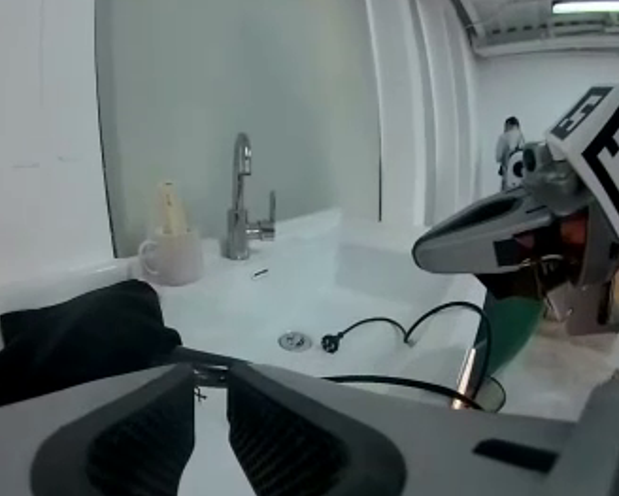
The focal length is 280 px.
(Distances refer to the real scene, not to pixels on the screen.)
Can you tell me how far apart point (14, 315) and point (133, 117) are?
496 mm

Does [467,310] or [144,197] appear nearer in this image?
[467,310]

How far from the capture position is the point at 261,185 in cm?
90.9

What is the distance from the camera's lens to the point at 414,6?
2145 millimetres

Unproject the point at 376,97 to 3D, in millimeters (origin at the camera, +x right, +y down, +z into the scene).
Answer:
(434, -867, 1618)

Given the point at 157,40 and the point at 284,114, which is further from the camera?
the point at 284,114

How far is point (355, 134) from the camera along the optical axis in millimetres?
1415

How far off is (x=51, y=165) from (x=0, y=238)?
144 millimetres

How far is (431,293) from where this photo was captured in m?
0.695

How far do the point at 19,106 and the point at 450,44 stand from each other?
3333 mm

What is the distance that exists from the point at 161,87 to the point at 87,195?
380 mm

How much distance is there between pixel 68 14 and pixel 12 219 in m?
0.368

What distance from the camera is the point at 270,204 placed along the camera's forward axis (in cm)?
61.7

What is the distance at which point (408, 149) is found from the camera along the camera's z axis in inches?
66.31

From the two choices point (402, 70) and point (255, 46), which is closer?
point (255, 46)

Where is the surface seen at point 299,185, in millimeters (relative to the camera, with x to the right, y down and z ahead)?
(-33, -232, 1072)

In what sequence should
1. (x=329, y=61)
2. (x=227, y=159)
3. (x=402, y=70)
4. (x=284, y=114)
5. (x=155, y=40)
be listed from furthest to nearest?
1. (x=402, y=70)
2. (x=329, y=61)
3. (x=284, y=114)
4. (x=227, y=159)
5. (x=155, y=40)

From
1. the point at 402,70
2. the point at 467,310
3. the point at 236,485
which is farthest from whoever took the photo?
the point at 402,70

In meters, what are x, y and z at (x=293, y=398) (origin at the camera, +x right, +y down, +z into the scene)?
(-0.003, 0.047, 0.085)

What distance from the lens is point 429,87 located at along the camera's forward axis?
2.345m

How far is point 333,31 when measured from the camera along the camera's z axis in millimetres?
1201

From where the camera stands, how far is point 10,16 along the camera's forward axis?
0.190 m

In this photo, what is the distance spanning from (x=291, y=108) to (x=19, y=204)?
36.34 inches
